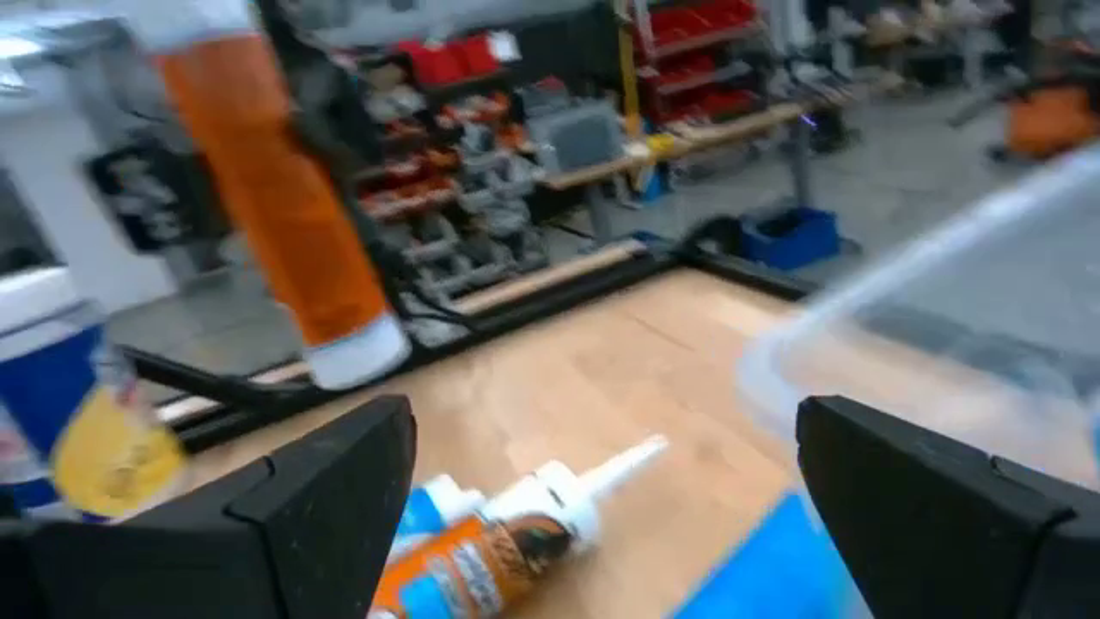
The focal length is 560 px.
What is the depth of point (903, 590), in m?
0.077
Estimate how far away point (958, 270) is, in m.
0.210
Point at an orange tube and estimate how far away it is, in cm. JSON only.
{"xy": [224, 78], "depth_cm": 23.0}
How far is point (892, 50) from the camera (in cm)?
489.4
